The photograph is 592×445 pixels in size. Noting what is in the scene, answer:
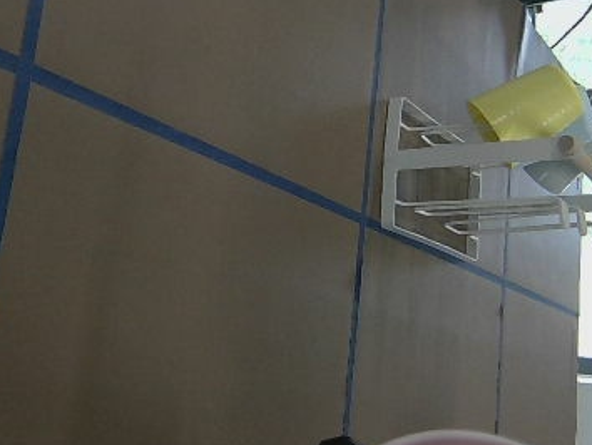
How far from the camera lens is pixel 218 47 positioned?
1.795 feet

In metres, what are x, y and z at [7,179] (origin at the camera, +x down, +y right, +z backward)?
(-0.022, -0.150, -0.395)

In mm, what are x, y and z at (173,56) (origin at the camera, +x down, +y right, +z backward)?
(-110, -81, -507)

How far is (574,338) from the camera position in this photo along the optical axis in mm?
1367

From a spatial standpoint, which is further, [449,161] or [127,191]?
[449,161]

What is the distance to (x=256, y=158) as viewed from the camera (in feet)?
1.922

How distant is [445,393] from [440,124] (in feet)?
0.980

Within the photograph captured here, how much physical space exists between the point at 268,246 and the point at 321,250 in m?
0.080

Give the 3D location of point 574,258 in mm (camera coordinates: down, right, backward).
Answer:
(61, 474, -1379)

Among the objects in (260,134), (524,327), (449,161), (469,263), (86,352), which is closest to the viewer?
(86,352)

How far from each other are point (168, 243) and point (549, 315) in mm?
889

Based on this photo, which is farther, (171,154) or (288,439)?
(288,439)

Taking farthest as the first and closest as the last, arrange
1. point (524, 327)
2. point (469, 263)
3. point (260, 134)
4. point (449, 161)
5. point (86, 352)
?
1. point (524, 327)
2. point (469, 263)
3. point (449, 161)
4. point (260, 134)
5. point (86, 352)

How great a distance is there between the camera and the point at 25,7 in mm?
405

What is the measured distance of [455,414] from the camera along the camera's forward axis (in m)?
0.912

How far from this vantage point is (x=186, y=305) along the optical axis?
516mm

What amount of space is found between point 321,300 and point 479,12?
518mm

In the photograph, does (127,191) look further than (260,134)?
No

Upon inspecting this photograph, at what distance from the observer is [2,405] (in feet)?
1.287

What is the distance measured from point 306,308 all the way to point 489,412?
1.506 feet

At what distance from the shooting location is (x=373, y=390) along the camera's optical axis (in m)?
0.741

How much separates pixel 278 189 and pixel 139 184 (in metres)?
0.157

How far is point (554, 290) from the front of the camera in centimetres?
126.5
